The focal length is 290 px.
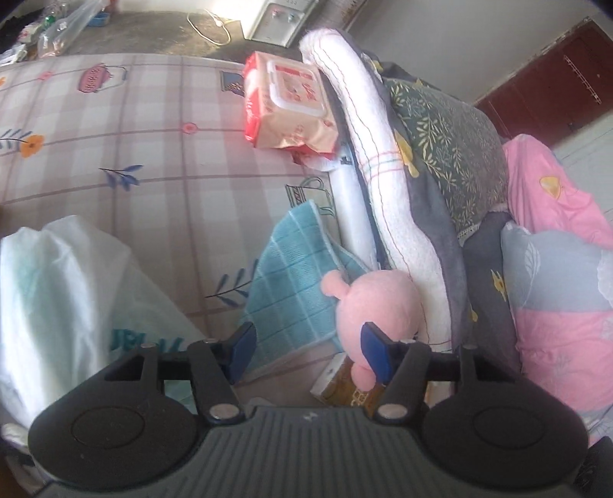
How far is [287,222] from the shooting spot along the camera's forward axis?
0.967 feet

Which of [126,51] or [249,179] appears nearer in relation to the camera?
[249,179]

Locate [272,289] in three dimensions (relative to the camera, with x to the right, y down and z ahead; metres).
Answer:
(-0.035, 0.028, 0.272)

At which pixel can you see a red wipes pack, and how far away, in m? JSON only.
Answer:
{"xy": [291, 107], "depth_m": 0.304}

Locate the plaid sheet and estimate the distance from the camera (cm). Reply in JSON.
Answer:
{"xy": [134, 146], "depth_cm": 25.8}

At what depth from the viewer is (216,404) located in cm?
6.1

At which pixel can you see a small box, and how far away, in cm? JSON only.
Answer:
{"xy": [345, 391], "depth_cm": 27.2}

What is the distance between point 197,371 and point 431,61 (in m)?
2.45

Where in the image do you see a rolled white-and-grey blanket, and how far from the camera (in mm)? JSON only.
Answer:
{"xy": [379, 180], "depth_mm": 321}

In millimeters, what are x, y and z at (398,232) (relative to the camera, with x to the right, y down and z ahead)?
(101, -32, 316)

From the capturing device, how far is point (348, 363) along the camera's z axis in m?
0.29

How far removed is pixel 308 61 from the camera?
400 millimetres

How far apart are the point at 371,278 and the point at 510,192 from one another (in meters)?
0.59

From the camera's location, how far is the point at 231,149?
0.32 metres

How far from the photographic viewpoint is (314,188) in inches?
13.83

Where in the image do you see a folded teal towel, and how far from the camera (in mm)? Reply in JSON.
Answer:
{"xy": [295, 284], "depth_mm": 281}

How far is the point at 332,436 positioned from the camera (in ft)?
0.17

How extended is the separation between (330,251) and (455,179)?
9.62 inches

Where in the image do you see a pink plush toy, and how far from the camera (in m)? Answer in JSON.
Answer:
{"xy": [377, 307], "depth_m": 0.242}

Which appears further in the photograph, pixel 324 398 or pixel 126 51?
pixel 126 51

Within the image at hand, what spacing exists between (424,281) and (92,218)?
35.7cm

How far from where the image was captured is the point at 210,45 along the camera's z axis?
3.339ft

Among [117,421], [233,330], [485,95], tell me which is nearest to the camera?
[117,421]
